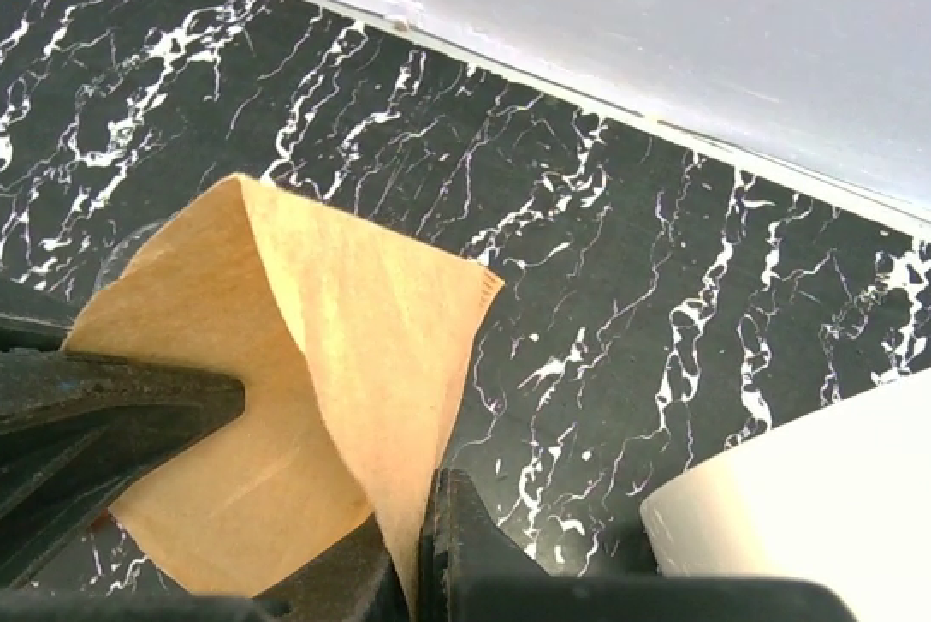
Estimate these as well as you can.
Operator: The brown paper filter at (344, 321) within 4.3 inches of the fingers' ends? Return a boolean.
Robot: True
